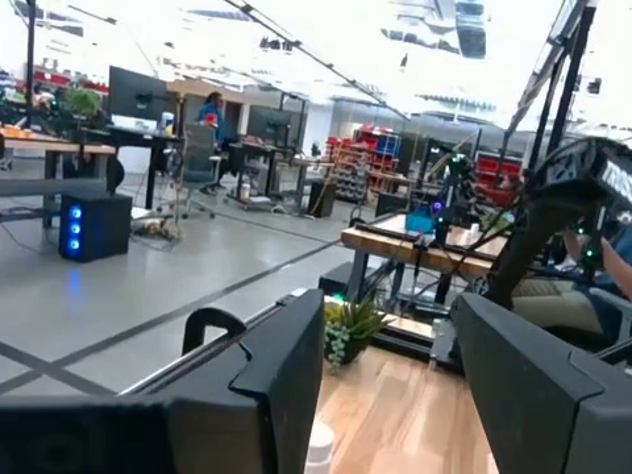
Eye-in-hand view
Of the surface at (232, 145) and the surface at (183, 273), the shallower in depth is the surface at (183, 273).
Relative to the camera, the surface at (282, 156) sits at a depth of 5.95 metres.
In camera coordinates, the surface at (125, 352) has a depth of 2.41 metres.
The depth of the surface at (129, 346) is 2.46 metres.
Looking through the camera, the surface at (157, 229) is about 4.57 metres away.
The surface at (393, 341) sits 0.80 metres from the camera.
